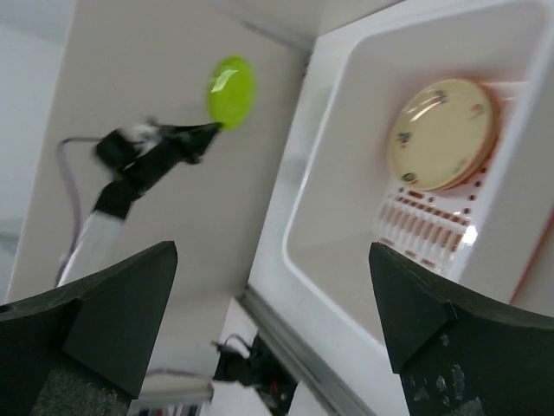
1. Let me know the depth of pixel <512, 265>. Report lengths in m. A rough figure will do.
0.34
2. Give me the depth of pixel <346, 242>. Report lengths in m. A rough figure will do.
0.53
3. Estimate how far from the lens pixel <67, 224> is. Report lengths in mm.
789
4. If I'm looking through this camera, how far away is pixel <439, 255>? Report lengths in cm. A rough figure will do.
45
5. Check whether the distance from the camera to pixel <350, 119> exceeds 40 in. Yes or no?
No
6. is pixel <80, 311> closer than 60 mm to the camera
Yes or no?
No
